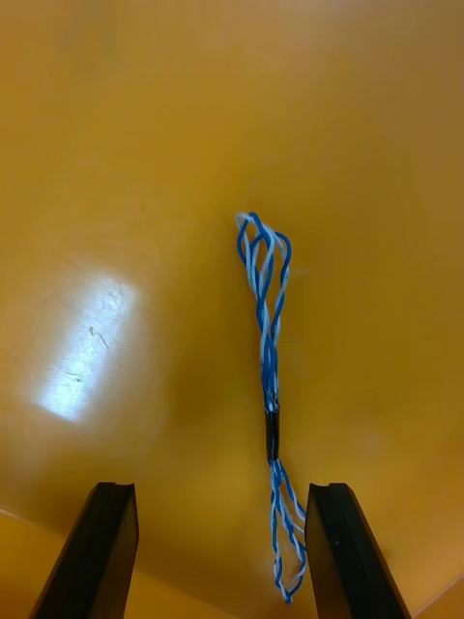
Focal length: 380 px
How far is point x=378, y=227 from where the picture was taken? Reply in plain English.
=> In camera coordinates, point x=378, y=227 has a depth of 4.2 inches.
Is it the case that point x=275, y=449 lies farther from the camera than point x=410, y=36?
=> Yep.
Give the depth of point x=149, y=575 relative to the camera. Reply in plain English.
=> The camera's distance to point x=149, y=575 comes out to 6.0 inches.
What's the distance from my viewpoint to point x=170, y=381? Reply in plain English.
=> Measured from the camera, point x=170, y=381 is 4.9 inches away.
Is the separation between point x=232, y=332 and the camera under 2 inches?
=> Nope.
is the camera less than 3.1 inches away from point x=239, y=360
=> Nope.
Measure the straight-line distance from point x=275, y=449 to point x=149, y=575. Reply in plain English.
=> Straight-line distance, point x=275, y=449 to point x=149, y=575: 3.2 inches.
What's the spatial distance between point x=239, y=360 and point x=410, y=36? Reply in plain English.
=> Taking depth into account, point x=239, y=360 and point x=410, y=36 are 3.8 inches apart.
